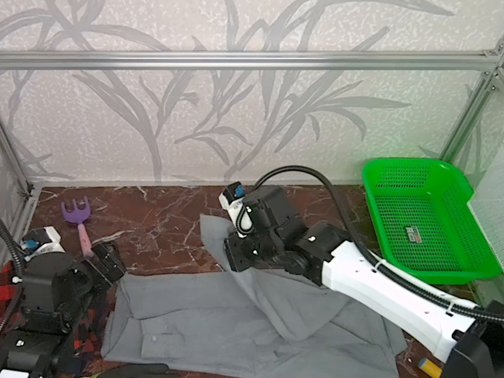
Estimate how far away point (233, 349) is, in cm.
92.8
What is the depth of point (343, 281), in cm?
56.9
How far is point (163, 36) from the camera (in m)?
0.950
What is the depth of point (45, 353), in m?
0.532
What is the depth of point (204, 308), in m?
0.981
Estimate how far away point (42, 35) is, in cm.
94.8
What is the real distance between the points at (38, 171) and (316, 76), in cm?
81.6
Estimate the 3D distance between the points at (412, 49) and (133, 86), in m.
0.661
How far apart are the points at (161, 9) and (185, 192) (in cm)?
49.5
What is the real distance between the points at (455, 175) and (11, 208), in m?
1.239
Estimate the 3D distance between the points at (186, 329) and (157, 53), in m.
0.629
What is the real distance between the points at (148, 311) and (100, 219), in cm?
33.3
